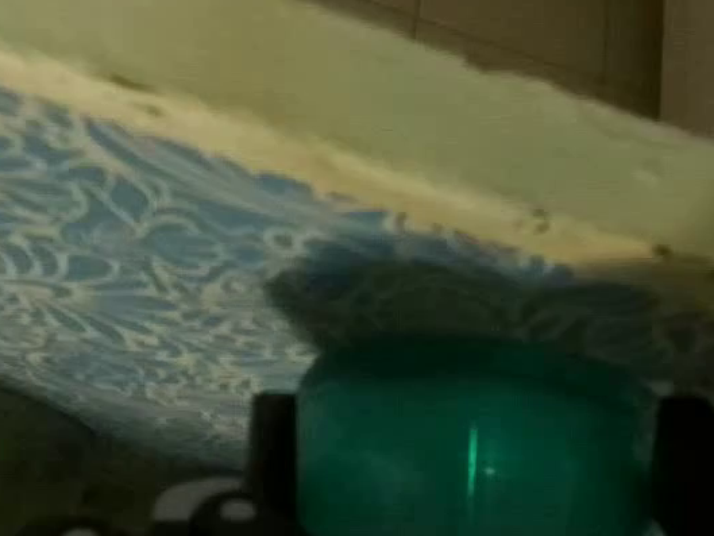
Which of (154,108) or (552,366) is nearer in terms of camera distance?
(154,108)

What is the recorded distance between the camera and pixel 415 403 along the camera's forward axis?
0.151 meters

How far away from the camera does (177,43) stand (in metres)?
0.122

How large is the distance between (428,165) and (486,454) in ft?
0.150

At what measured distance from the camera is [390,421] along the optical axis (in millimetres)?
150

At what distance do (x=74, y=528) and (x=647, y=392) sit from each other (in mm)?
98

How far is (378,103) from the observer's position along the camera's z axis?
0.128 meters

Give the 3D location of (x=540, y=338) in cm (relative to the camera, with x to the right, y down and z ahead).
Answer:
(2.9, 1.1, 15.9)

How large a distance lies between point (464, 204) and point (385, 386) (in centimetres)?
3.8

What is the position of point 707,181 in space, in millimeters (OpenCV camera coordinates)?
(47, -11, 139)

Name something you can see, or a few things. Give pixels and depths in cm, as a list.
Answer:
- blue cup (487, 490): 14.3 cm

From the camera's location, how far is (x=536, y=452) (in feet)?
0.482

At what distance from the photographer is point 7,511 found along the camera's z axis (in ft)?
0.822

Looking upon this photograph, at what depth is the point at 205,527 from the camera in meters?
0.117

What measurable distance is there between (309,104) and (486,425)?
55mm

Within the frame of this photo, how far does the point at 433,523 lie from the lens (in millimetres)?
142
